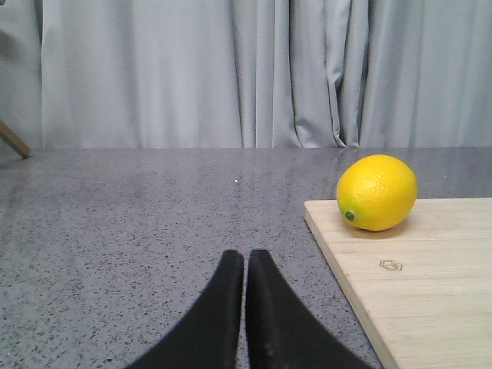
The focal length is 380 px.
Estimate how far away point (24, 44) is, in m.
0.67
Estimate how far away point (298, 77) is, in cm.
71.5
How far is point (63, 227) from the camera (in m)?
0.40
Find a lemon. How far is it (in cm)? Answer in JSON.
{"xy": [376, 192], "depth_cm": 32.8}
